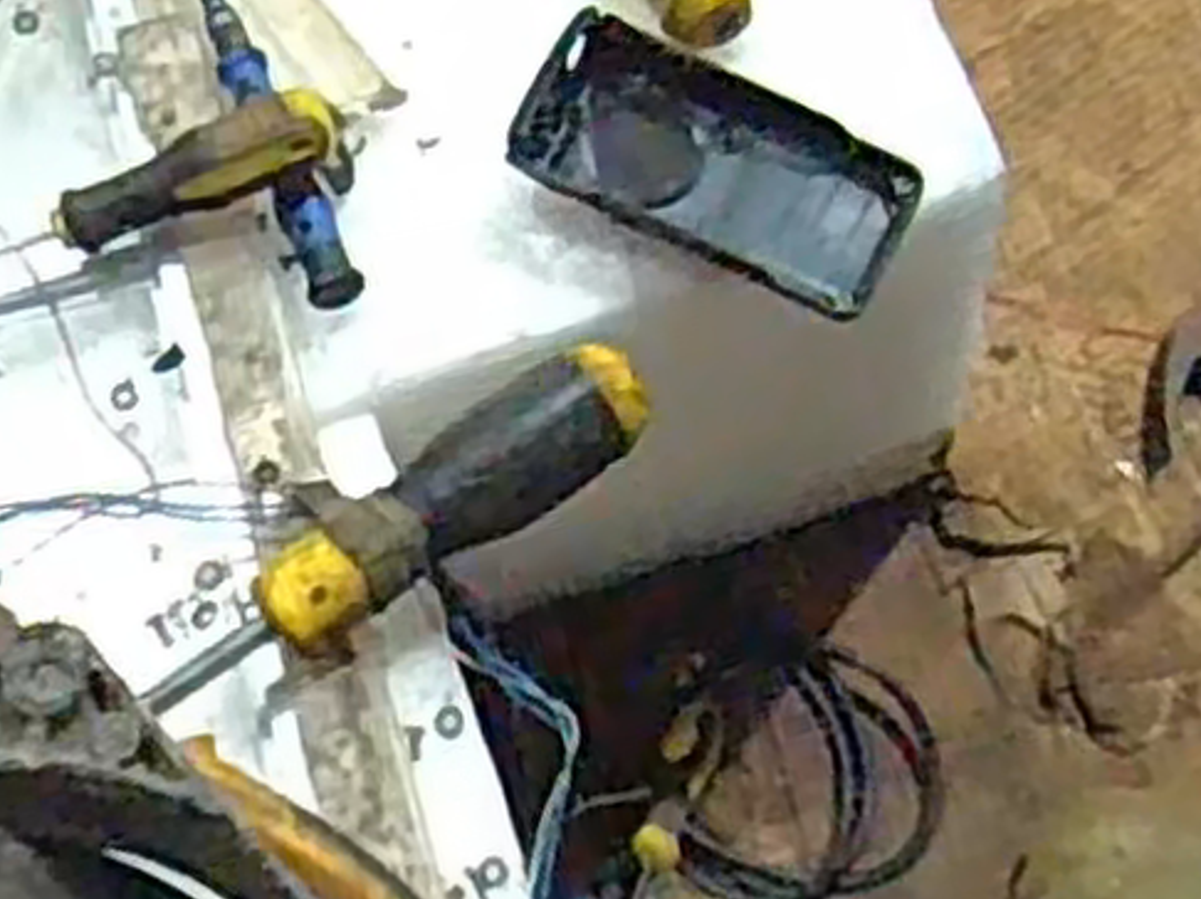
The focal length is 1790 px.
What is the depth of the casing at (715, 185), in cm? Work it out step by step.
Edges: (535, 75), (899, 247)
Actual size ≈ 12.3 cm
Size in pixels = √((899 − 535)² + (247 − 75)²) = 403 px
Depth = focal length × actual size ÷ size in pixels = 1790 × 12.3 ÷ 403 = 54.6 cm
